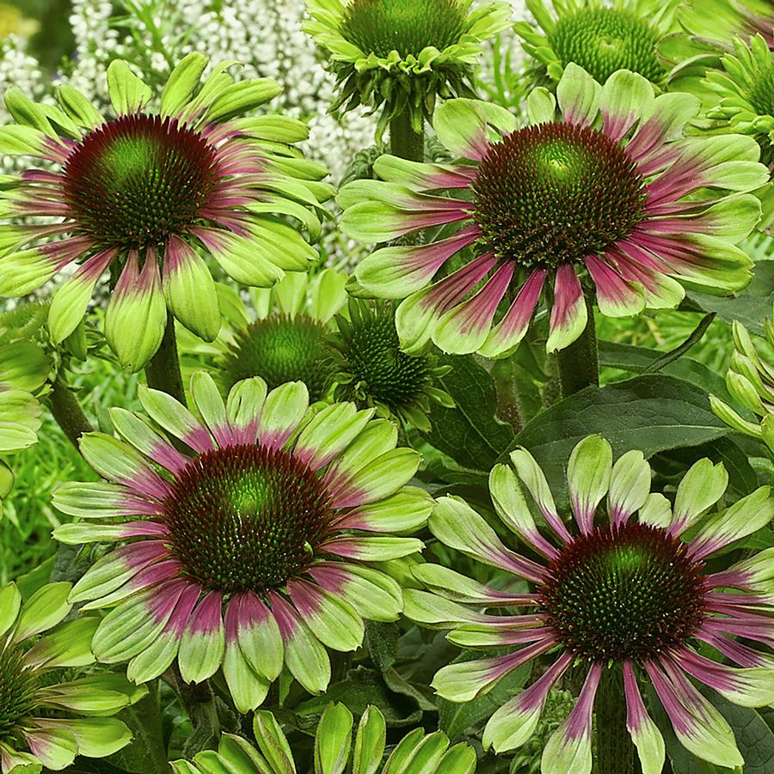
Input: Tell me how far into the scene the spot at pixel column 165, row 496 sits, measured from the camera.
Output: Looks like 431 millimetres.
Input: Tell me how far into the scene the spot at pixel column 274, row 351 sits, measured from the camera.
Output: Looks like 519 millimetres.
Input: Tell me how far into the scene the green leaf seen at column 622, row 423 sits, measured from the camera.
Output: Looks like 451 millimetres.
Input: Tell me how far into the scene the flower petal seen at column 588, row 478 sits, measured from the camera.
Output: Looks like 427 millimetres.
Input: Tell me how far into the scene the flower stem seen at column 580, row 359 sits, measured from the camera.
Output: Looks like 458 millimetres.
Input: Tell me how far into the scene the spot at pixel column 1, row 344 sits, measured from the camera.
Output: Looks like 468 millimetres.
